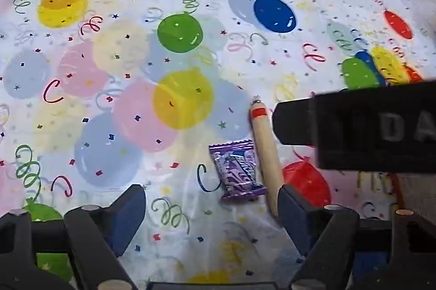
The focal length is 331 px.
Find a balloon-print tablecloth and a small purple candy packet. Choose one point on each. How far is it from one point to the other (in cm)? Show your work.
Balloon-print tablecloth: at (83, 65), depth ≈ 22.9 cm
Small purple candy packet: at (238, 170), depth ≈ 20.5 cm
Difference in the image plane ≈ 13.2 cm
Depth difference = 22.9 - 20.5 = 2.4 cm
Straight-line distance = √(difference in the image plane² + depth difference²) = √(13.2² + 2.4²) = 13.4 cm
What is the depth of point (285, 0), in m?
0.321
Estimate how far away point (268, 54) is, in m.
0.272
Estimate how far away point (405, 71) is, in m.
0.304
